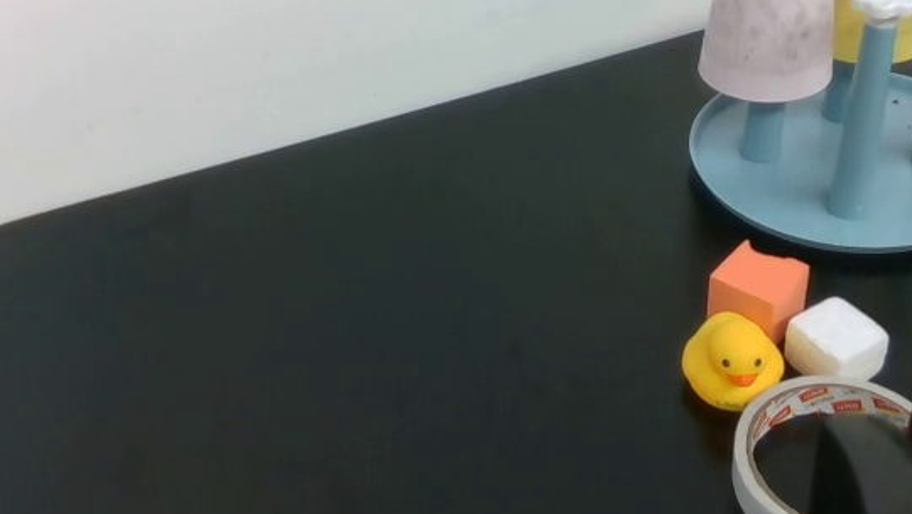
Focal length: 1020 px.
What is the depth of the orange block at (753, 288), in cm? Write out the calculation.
Actual size ≈ 4.9 cm
Endpoints: (713, 273), (803, 307)
Size in pixels = sqrt((803 - 713)^2 + (307 - 273)^2) = 96 px
Distance = focal length * actual size / size in pixels = 1020 * 4.9 / 96 = 52.1 cm
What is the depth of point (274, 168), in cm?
68.1
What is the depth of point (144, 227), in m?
0.64
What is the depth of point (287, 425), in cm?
49.9
